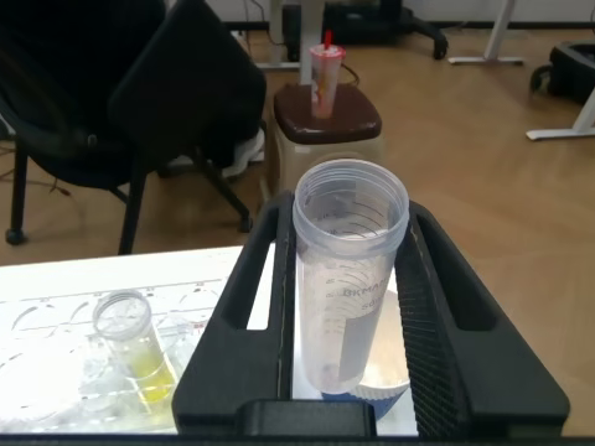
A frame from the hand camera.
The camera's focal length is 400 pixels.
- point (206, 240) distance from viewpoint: 1.42 m
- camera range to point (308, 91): 1.21 m
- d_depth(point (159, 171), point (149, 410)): 1.33 m
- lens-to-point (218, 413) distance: 0.08 m
